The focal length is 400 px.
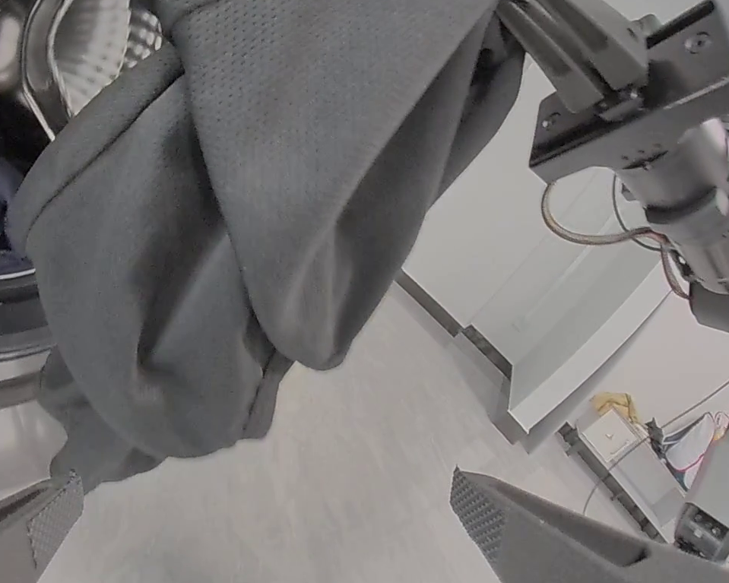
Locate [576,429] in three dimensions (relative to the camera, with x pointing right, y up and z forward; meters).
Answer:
(1.366, -0.847, 2.375)

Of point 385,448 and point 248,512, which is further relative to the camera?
point 385,448

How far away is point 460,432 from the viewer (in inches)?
59.37

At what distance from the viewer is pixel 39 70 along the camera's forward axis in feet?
0.99

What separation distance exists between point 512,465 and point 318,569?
123.6cm

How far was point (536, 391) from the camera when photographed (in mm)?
1776

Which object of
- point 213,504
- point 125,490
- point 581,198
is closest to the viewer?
point 125,490

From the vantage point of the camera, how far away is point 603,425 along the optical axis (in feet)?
7.49

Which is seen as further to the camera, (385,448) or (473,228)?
(473,228)

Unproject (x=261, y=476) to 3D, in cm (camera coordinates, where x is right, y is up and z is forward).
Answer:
(-18.5, -36.2, 70.7)

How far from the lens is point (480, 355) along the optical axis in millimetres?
2655

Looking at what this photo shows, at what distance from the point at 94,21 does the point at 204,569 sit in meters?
0.76

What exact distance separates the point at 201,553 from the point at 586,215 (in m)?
2.57

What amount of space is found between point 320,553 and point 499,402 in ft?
5.49

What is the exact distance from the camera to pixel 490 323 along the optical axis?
104.34 inches

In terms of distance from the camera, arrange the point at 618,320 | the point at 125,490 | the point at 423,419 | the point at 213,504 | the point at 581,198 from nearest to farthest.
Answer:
the point at 125,490, the point at 213,504, the point at 423,419, the point at 618,320, the point at 581,198

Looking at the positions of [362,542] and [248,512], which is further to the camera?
[362,542]

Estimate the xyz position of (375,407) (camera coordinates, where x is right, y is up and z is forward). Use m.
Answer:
(0.041, -0.358, 1.218)

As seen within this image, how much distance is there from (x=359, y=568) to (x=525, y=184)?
89.71 inches

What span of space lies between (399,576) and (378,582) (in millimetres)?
69

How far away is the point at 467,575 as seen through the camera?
2.890 feet

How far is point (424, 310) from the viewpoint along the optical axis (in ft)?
8.55

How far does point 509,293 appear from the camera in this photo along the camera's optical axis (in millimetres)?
2567
